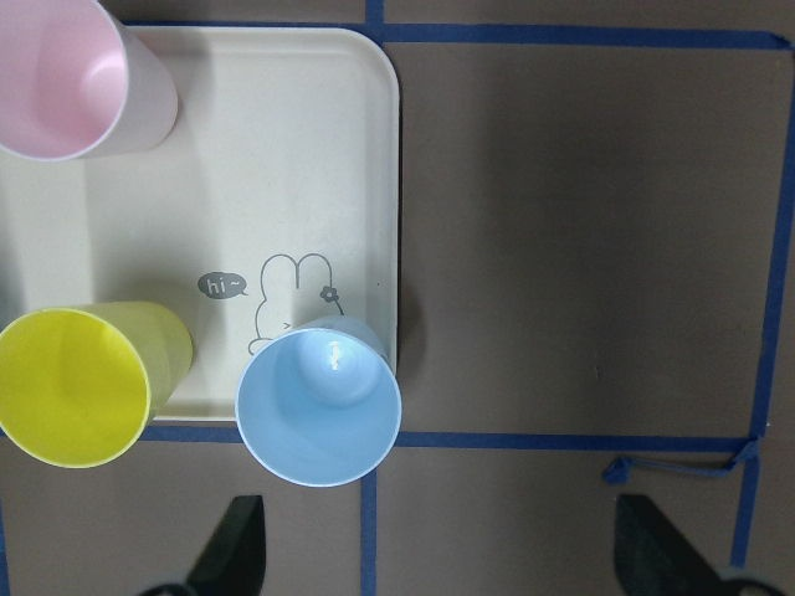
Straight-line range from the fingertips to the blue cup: 19.8 centimetres.
